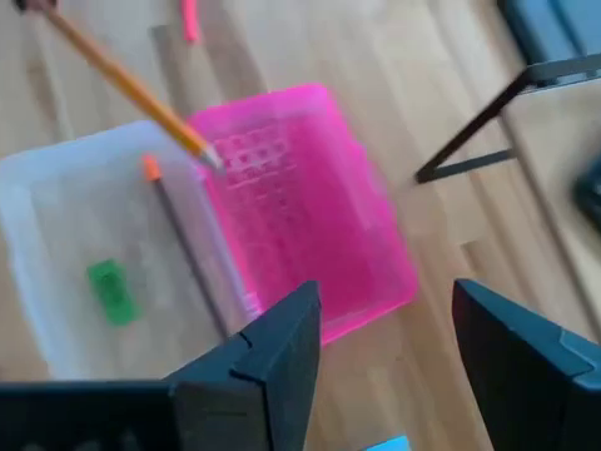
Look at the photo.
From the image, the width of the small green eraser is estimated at 2 centimeters.
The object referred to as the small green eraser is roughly 5 centimeters long.
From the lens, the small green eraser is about 31 centimeters away.
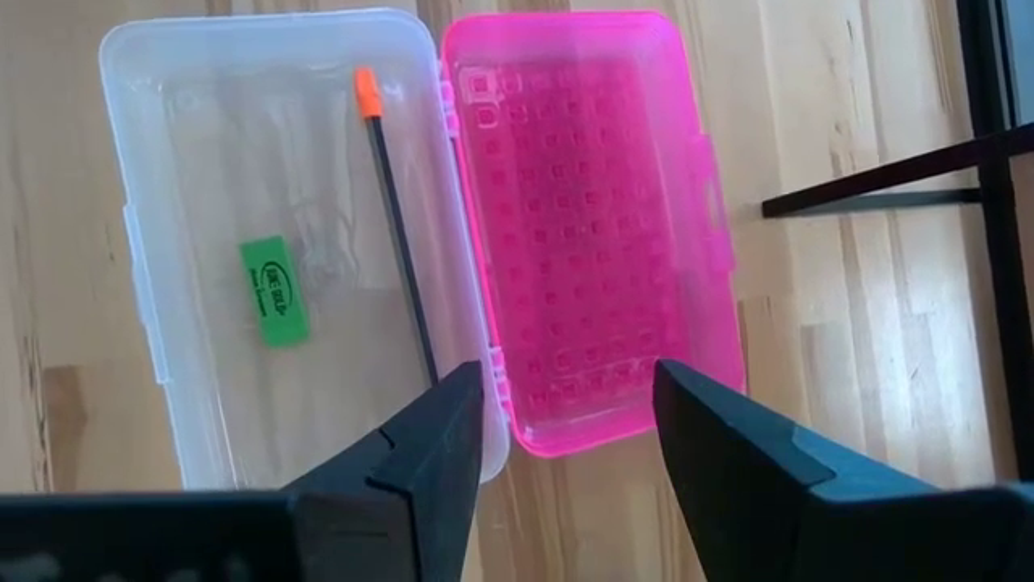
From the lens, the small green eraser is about 24 centimeters away.
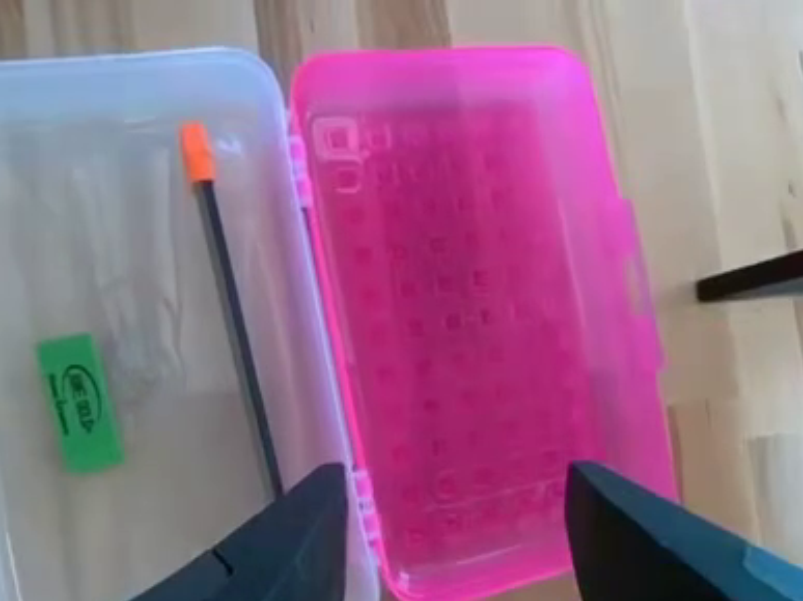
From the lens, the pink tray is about 30 centimeters away.
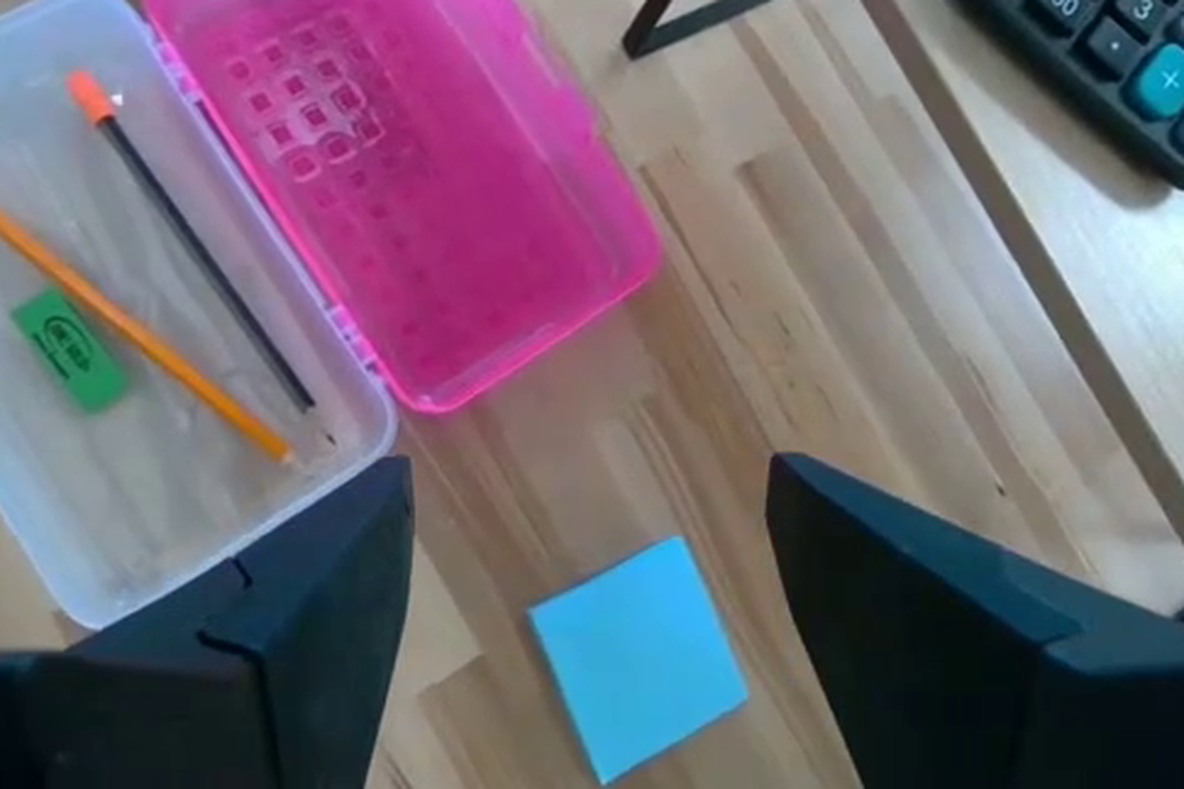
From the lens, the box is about 36 centimeters away.
